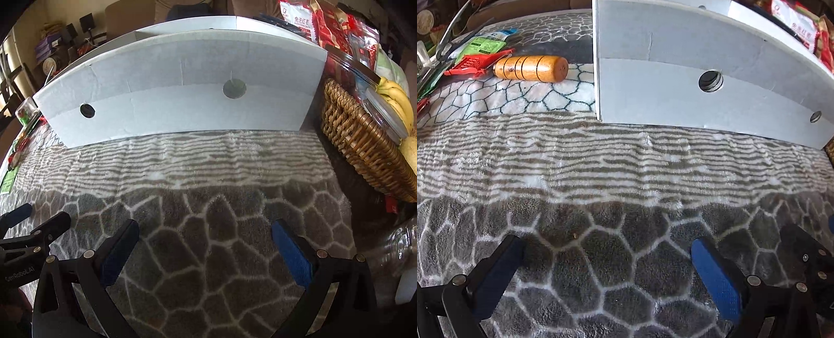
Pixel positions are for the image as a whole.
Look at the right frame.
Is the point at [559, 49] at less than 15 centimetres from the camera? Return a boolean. False
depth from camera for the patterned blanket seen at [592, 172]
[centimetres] ~13.3 centimetres
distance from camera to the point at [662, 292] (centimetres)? ~9.4 centimetres
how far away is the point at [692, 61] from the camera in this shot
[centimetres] ~11.4 centimetres
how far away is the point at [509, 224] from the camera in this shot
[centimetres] ~10.6 centimetres
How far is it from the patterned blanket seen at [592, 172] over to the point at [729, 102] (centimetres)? ~12.3 centimetres
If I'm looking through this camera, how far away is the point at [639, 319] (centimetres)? ~8.5 centimetres
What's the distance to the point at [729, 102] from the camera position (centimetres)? ~14.2 centimetres
